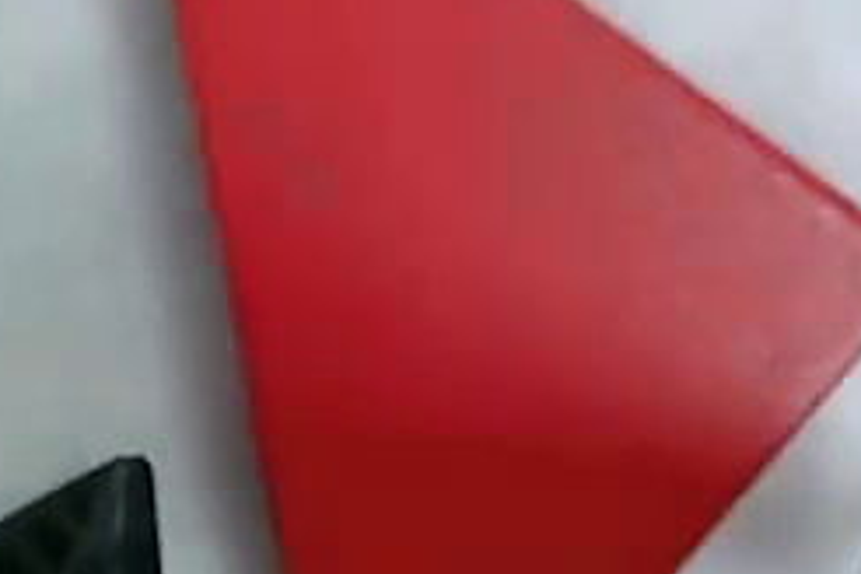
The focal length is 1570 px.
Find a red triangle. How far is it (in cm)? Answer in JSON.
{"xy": [474, 232], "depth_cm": 11.0}
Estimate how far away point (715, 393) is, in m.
0.112
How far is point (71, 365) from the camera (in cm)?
12.2
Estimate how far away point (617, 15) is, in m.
0.113
